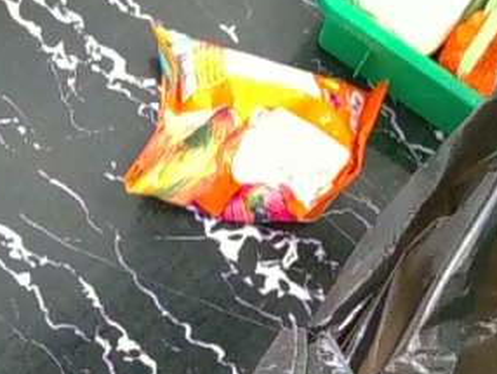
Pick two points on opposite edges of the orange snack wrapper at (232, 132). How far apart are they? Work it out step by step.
Actual size ≈ 12.9 cm
Edges: (160, 114), (362, 166)
Size in the image = √((362 − 160)² + (166 − 114)²) = 209 px
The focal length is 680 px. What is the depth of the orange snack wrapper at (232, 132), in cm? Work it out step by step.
Depth = focal length × actual size ÷ size in the image = 680 × 12.9 ÷ 209 = 42.0 cm
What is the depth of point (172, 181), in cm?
38.3
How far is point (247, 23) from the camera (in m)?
0.47
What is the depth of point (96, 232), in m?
0.41
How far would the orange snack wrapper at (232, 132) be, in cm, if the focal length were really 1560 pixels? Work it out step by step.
Depth = focal length × actual size ÷ size in the image = 1560 × 12.9 ÷ 209 = 96.3 cm
